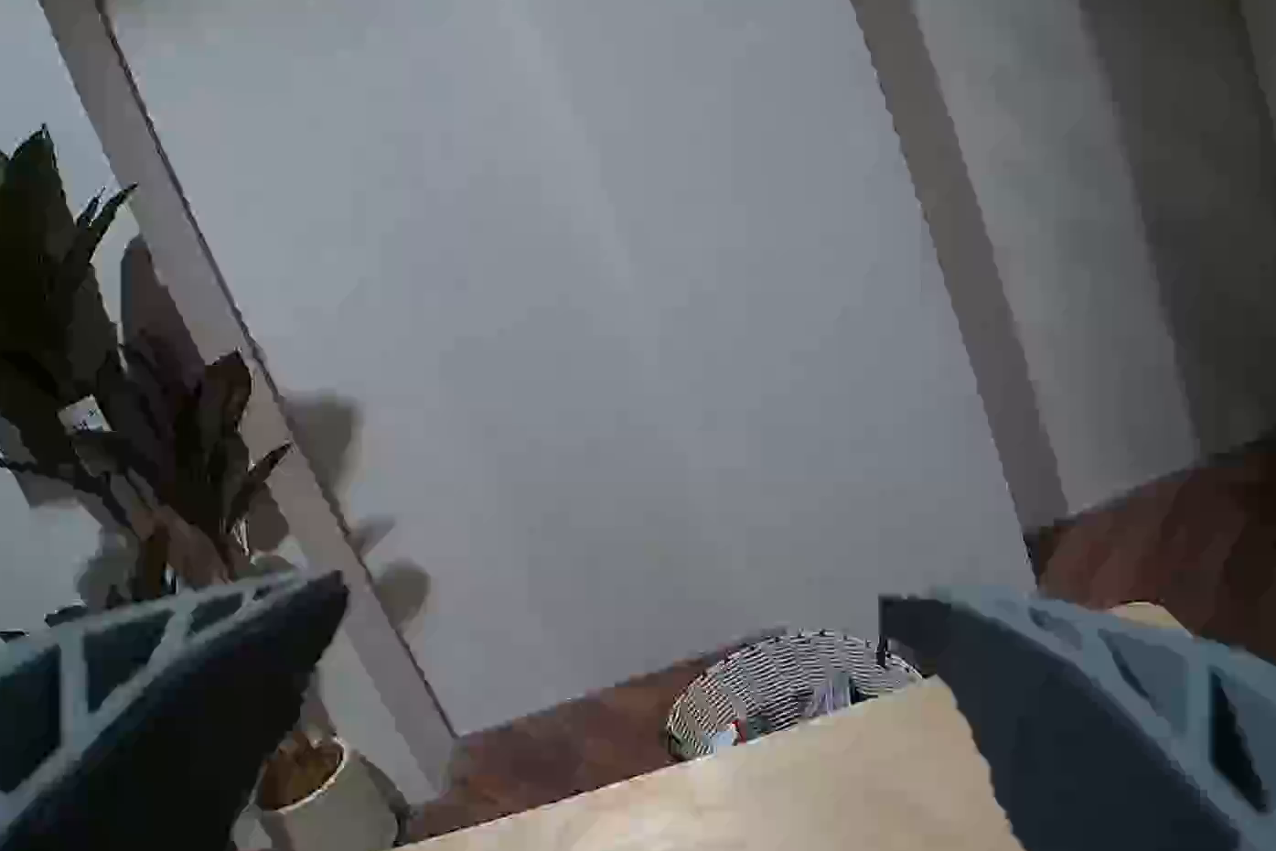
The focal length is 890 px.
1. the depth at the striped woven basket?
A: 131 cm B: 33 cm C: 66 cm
A
